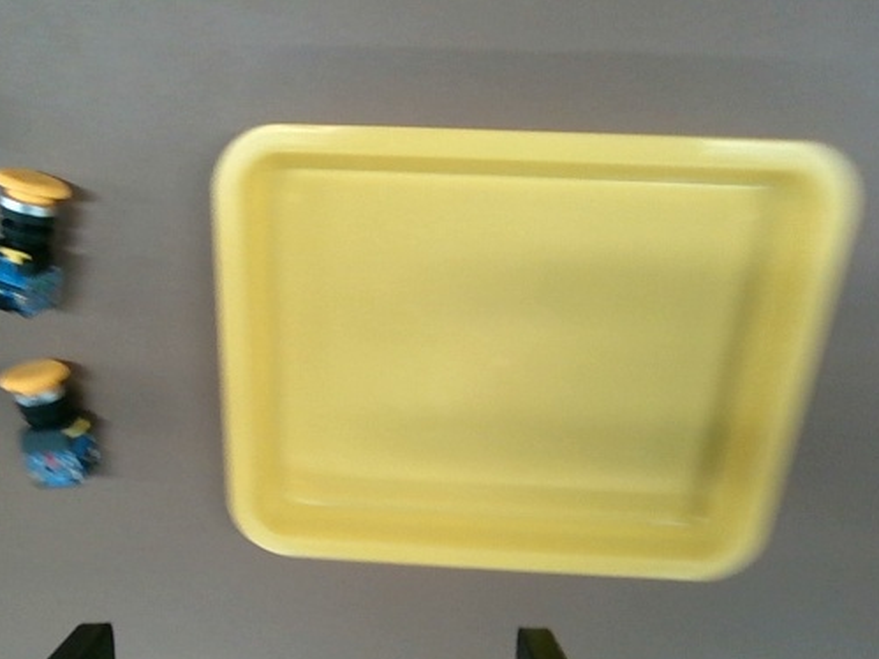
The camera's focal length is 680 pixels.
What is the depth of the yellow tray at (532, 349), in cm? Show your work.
Physical size ~ 26.3 cm
Opposite edges: (523, 569), (538, 132)
Size in pixels = sqrt((538 - 523)**2 + (569 - 132)**2) = 437 px
Distance = focal length * physical size / size in pixels = 680 * 26.3 / 437 = 40.9 cm
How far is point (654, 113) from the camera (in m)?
0.36
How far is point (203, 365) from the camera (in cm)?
43.5
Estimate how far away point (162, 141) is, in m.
0.39
